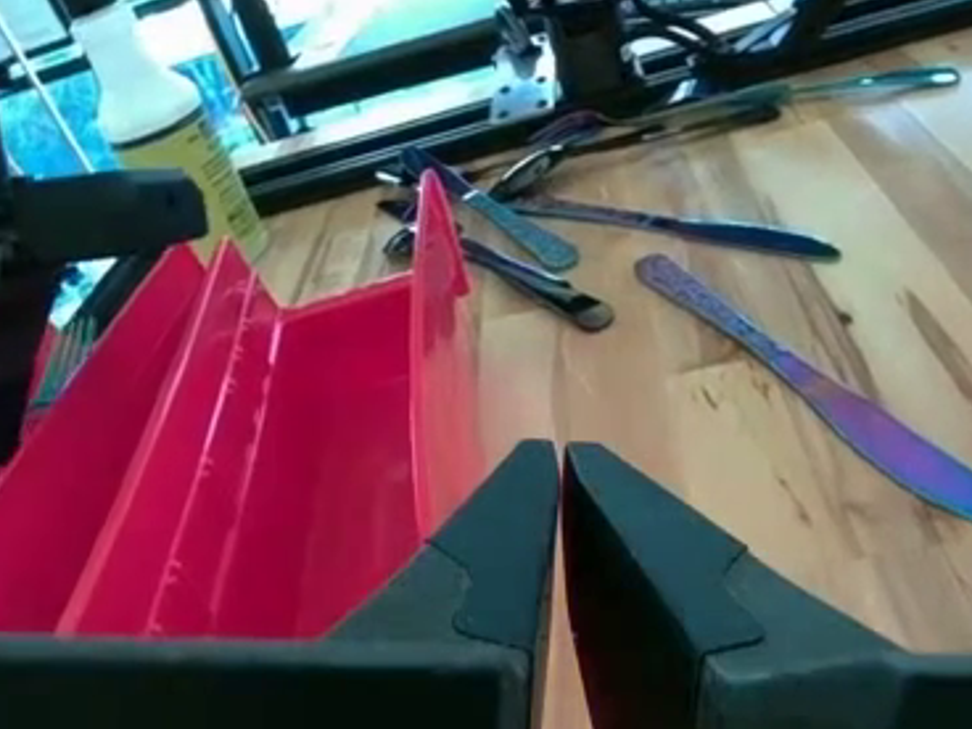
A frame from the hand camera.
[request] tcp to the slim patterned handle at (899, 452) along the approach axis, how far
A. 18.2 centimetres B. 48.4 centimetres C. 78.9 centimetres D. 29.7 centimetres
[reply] A
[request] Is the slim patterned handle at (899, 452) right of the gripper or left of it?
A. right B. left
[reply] A
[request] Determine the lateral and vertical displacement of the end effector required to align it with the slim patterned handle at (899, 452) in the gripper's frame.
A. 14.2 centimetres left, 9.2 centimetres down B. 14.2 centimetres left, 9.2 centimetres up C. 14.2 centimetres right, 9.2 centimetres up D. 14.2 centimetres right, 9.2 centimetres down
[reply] D
